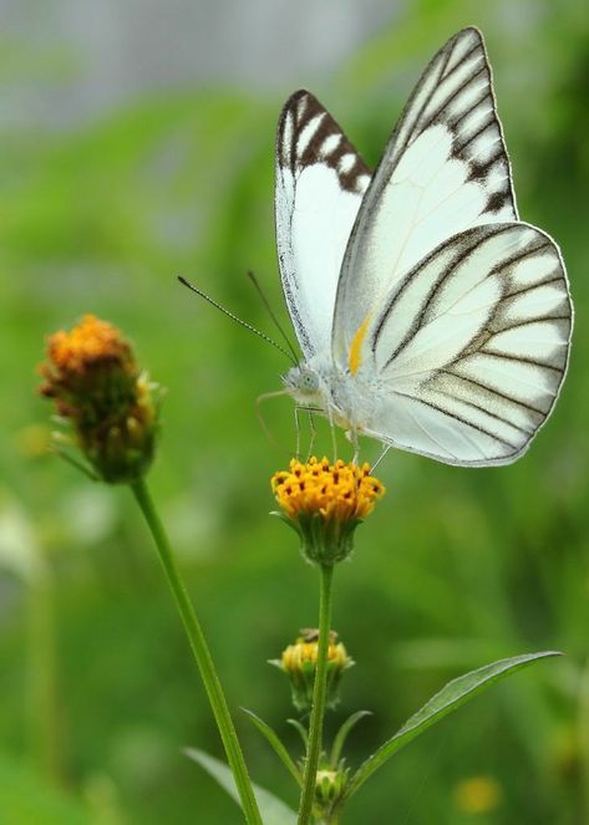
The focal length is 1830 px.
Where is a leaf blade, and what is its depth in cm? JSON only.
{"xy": [443, 708], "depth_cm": 14.8}
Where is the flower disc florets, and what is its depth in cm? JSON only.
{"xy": [102, 398], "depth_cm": 16.6}
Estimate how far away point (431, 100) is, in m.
0.196
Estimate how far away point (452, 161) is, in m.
0.203
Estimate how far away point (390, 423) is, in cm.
20.8
